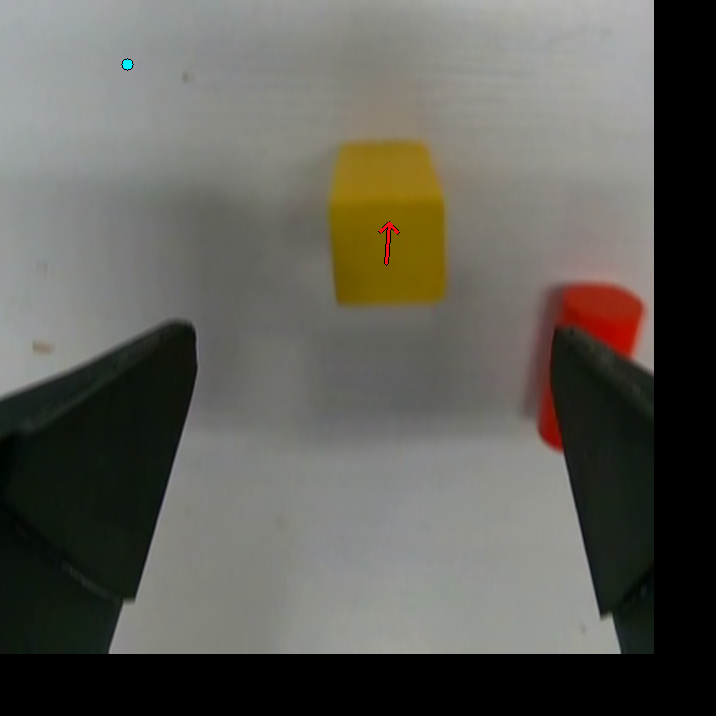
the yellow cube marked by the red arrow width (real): 1.0 in
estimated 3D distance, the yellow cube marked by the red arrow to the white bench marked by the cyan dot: 3.5 in
